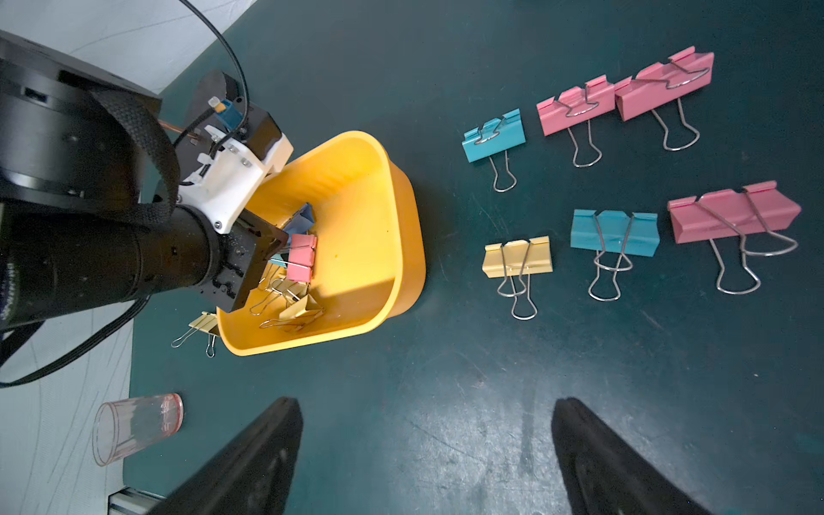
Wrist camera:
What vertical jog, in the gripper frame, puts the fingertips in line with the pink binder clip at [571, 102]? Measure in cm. Move 8.4 centimeters up.
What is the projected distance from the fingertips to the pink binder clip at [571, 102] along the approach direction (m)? 0.190 meters or so.
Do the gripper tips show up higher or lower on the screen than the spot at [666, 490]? The gripper tips are higher in the 2D image.
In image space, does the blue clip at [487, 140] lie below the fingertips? No.
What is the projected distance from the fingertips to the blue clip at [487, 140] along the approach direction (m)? 0.199 meters or so.
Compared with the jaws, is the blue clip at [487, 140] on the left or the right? Right, no doubt.
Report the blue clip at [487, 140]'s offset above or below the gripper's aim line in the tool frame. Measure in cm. Move 5.7 centimeters up.
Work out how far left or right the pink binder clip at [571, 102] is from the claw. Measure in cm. Best guess: 11.7 centimeters right.
